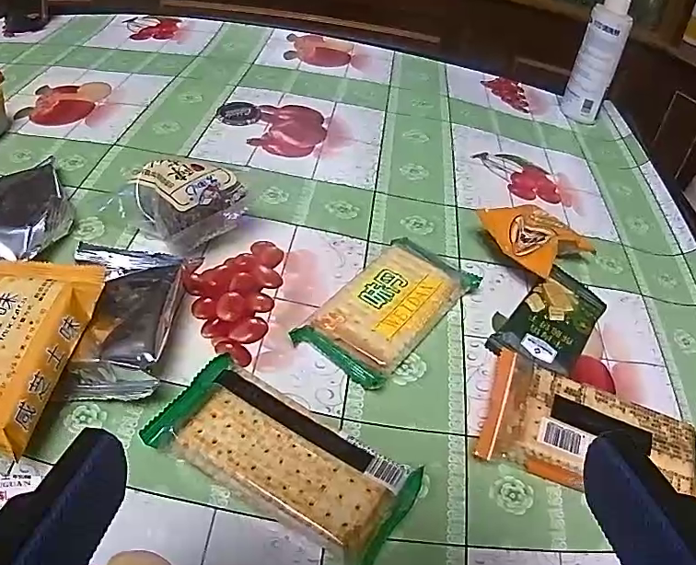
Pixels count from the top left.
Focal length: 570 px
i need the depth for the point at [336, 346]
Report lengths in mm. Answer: 277 millimetres.
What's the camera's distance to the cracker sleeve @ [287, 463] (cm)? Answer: 22.1 centimetres.
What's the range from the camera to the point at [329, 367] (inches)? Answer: 11.2 inches.
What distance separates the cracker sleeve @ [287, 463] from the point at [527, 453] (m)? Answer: 0.110 metres.
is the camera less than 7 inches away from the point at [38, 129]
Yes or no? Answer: No.
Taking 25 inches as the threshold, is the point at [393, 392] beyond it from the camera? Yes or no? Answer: No.
